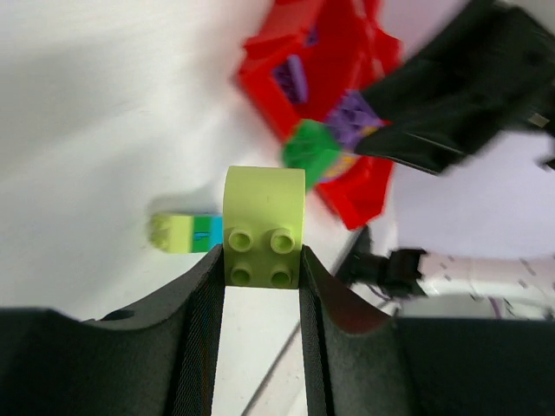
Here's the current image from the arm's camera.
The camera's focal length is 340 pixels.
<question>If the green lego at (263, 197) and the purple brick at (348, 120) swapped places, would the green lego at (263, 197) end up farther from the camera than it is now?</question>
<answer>yes</answer>
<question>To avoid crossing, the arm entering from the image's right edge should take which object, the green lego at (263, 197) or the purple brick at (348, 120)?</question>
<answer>the purple brick</answer>
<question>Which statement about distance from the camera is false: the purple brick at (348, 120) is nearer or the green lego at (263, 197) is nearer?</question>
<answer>the purple brick is nearer</answer>
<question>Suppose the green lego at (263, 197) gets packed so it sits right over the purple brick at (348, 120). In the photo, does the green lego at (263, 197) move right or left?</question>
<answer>right</answer>
